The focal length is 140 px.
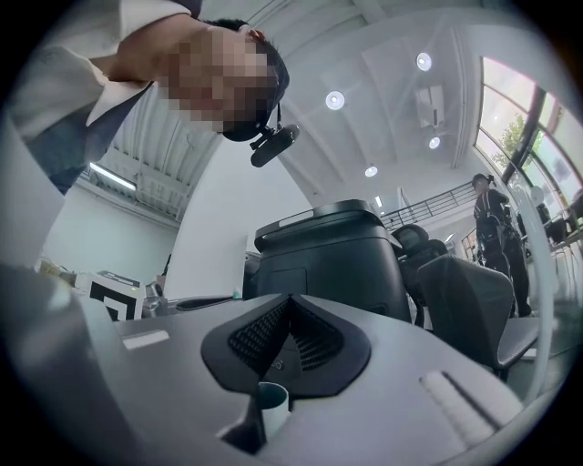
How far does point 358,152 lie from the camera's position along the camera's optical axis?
194.63 inches

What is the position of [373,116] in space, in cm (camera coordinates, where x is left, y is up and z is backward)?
(-283.7, 390.8, -350.9)

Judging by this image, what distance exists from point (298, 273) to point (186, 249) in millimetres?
352

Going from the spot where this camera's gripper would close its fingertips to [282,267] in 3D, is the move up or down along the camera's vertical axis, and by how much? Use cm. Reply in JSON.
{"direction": "down", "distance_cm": 7.6}

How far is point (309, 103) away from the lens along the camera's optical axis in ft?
11.522

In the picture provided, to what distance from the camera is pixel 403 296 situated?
295 millimetres

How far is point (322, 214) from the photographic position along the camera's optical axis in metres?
0.402

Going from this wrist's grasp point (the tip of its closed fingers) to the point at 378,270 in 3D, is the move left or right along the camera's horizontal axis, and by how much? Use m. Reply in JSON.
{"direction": "right", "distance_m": 0.243}

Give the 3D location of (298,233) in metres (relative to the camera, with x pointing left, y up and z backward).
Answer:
(-0.024, -0.011, -0.485)

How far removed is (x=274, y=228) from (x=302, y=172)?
6.253 m

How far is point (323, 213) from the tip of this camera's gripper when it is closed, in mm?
329

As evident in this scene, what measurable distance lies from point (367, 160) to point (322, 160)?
6.543 ft

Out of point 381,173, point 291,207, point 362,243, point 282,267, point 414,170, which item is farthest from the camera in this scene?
point 381,173

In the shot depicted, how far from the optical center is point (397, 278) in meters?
0.319

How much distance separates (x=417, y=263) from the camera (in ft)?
1.969

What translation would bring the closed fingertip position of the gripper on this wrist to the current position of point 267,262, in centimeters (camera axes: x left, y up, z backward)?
(8.9, -7.5, -42.8)

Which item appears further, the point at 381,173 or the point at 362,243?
the point at 381,173

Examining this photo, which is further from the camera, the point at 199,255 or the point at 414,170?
the point at 414,170

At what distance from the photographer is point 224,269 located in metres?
0.434

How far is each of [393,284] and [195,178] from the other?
102.94 inches

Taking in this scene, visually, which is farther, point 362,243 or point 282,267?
point 282,267

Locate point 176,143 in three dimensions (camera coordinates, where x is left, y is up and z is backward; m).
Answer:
(1.709, 1.295, -1.482)

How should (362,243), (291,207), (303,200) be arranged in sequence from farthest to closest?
(303,200) > (291,207) > (362,243)

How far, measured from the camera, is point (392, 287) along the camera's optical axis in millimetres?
302

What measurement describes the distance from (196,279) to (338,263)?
42.2 centimetres

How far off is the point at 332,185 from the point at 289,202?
4916 millimetres

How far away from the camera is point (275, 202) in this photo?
228.1 centimetres
